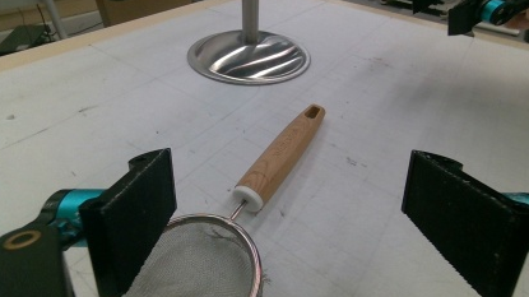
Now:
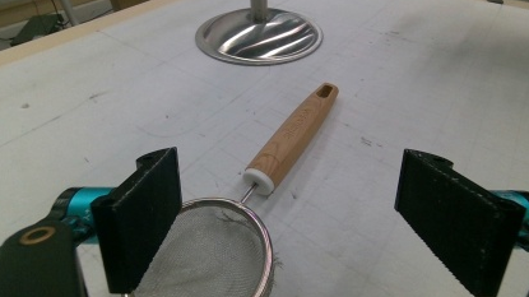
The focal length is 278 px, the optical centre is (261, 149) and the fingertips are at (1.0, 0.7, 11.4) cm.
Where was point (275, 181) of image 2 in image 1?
[264, 198]
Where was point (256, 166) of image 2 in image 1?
[246, 183]
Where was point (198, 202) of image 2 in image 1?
[186, 218]
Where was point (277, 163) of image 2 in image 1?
[266, 181]
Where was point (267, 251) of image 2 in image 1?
[255, 267]
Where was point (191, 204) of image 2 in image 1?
[179, 221]
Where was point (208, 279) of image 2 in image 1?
out of view
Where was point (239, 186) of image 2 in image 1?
[228, 203]
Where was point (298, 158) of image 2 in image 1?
[287, 176]
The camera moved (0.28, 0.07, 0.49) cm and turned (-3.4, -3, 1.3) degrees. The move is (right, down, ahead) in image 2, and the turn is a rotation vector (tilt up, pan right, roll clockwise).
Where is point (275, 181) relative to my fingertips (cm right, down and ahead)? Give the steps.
Same point in image 1: (264, 198)
Lens distortion: small
Without the rotation = (264, 198) rotated by (3.4, 3, -1.3) degrees = (279, 181)
Disparity in x = 279 - 275 = 4 px, too small to triangulate
Depth: about 16.2 cm
Right of the camera = (x - centre x) * depth / focal length = (275 - 261) * 16.2 / 278 = 0.8 cm
Down from the camera = (y - centre y) * depth / focal length = (181 - 149) * 16.2 / 278 = 1.9 cm
Offset = (right, down, depth) - fingertips = (0.8, 1.9, 16.2) - (1.0, 0.7, 11.4) = (-0.2, 1.2, 4.8) cm
Between the fingers? no
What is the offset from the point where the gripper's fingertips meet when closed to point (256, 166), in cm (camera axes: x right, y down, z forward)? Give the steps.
Same point in image 1: (246, 183)
Lens distortion: small
Without the rotation = (246, 183) rotated by (3.4, 3, -1.3) degrees = (261, 166)
Disparity in x = 261 - 256 = 5 px, too small to triangulate
Depth: about 16.3 cm
Right of the camera = (x - centre x) * depth / focal length = (256 - 261) * 16.3 / 278 = -0.3 cm
Down from the camera = (y - centre y) * depth / focal length = (166 - 149) * 16.3 / 278 = 1.0 cm
Offset = (right, down, depth) - fingertips = (-0.3, 1.0, 16.3) - (1.0, 0.7, 11.4) = (-1.3, 0.3, 4.9) cm
Between the fingers? no
